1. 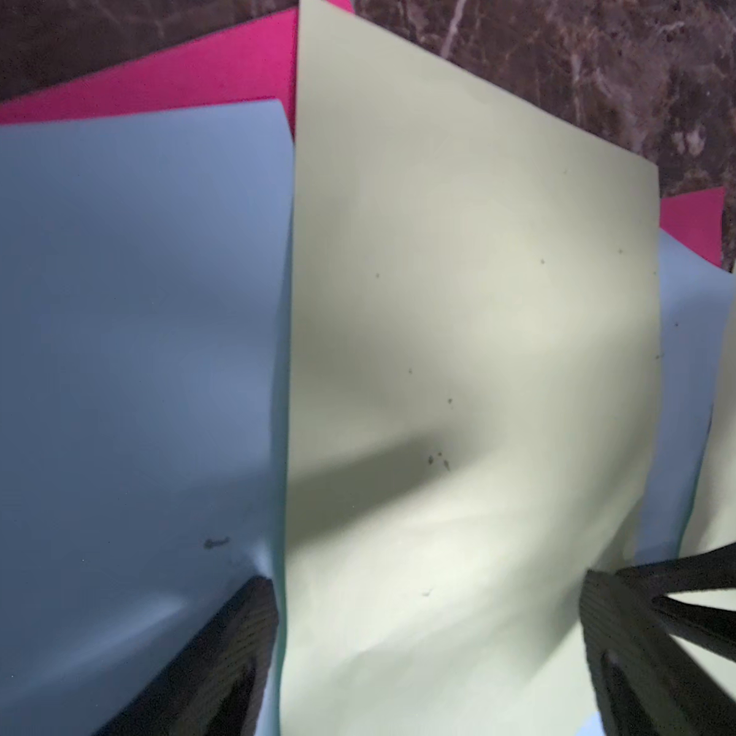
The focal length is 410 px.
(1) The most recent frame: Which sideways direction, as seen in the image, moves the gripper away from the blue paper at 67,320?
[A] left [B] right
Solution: [B]
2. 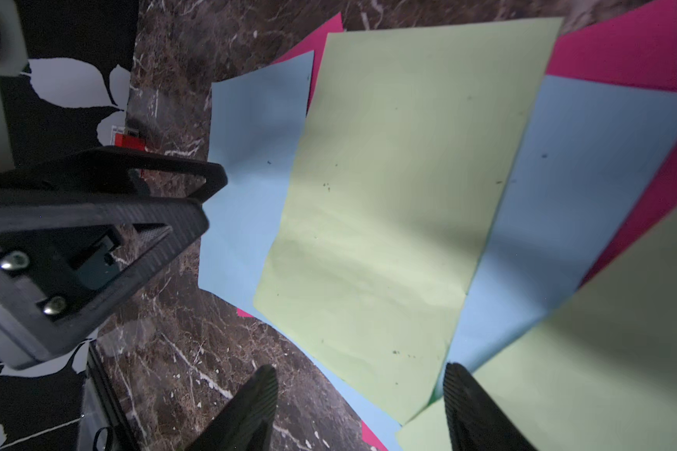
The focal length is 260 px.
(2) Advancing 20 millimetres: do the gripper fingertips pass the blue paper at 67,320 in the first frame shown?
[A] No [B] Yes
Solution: [B]
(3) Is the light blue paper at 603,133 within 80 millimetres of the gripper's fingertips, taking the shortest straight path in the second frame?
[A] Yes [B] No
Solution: [B]
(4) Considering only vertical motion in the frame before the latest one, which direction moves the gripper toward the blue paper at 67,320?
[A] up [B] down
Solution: [A]
